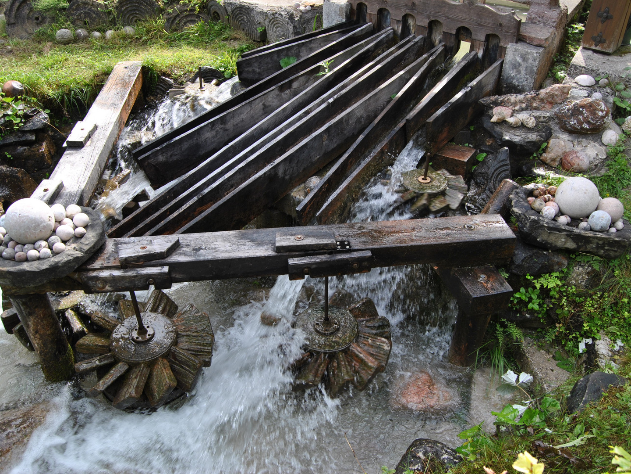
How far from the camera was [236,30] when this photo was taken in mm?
8974

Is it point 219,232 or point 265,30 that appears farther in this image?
point 265,30

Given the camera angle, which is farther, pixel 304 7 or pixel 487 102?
pixel 304 7

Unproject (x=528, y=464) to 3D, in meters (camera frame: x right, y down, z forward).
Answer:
(0.77, 0.82, 1.65)

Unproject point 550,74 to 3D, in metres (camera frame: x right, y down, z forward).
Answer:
(2.91, -2.01, 5.64)

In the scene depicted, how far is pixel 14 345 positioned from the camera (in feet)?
15.1

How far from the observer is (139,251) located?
3213 millimetres

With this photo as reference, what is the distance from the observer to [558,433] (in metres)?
2.74

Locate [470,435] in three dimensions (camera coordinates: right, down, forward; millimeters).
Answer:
(987, 1264, 2910)

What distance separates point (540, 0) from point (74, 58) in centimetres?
758

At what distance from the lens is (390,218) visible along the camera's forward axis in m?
4.65

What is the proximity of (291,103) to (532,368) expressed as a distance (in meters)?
3.81

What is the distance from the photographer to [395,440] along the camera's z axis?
3684mm

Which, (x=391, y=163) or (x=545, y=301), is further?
(x=391, y=163)

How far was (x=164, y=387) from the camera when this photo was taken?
12.2ft

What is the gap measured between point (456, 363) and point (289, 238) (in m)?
2.04

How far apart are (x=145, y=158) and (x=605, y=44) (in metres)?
5.32

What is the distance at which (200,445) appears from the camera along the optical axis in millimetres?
3713

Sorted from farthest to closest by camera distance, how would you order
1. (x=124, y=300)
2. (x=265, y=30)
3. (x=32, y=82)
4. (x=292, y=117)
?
1. (x=265, y=30)
2. (x=32, y=82)
3. (x=292, y=117)
4. (x=124, y=300)

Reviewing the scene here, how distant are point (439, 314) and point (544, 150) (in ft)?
6.84

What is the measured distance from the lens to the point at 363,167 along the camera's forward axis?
4.42 meters

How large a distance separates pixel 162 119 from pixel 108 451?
4868mm

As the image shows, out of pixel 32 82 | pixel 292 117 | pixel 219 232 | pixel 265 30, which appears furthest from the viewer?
pixel 265 30
